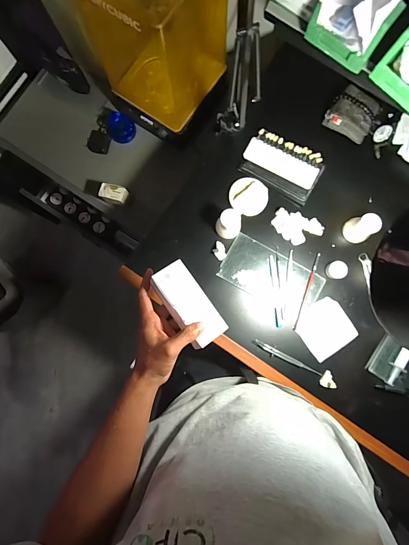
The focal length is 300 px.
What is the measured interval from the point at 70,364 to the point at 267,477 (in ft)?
4.38

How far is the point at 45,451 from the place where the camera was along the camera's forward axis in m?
1.28

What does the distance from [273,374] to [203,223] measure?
0.33 metres

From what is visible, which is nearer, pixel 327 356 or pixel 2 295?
pixel 327 356

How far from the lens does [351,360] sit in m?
0.58

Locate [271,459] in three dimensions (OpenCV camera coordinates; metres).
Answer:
(0.073, 0.203, 0.321)

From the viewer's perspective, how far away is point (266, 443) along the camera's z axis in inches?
13.39

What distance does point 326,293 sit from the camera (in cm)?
59.4

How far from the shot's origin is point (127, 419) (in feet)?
1.33

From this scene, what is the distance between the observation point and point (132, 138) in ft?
2.73

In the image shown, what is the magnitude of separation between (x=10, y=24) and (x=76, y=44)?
19.0 centimetres

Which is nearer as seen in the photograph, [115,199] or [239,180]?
[239,180]

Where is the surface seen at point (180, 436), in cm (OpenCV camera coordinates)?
(-3.4, 23.3, 41.9)

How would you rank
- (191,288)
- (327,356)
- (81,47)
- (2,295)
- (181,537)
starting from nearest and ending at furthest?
(181,537)
(191,288)
(327,356)
(81,47)
(2,295)

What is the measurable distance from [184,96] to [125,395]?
0.68m

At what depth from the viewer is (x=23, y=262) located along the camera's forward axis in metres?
1.40

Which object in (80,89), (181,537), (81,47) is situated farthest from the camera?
(80,89)

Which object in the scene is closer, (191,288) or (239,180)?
(191,288)

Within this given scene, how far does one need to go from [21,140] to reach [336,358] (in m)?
1.00

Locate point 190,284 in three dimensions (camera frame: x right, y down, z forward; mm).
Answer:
(-21, 19, 458)

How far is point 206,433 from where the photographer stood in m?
0.41

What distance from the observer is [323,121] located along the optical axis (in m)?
0.61

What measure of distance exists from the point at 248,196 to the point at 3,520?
5.161 feet
